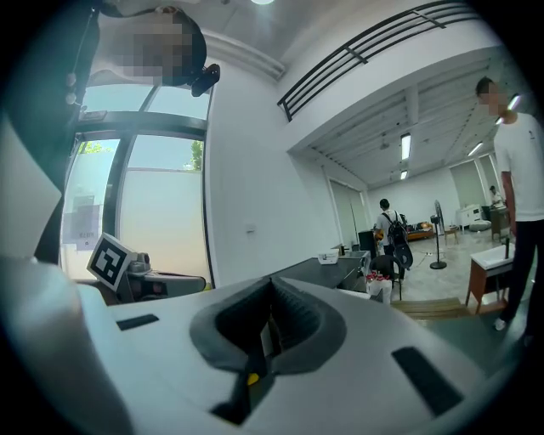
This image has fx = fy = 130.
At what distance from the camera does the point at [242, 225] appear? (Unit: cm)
120.1 centimeters
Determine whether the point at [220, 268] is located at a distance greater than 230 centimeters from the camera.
Nope
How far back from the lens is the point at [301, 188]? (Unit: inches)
74.1 inches
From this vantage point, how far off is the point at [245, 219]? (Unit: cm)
122.9 centimeters
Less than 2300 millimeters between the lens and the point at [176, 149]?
Yep
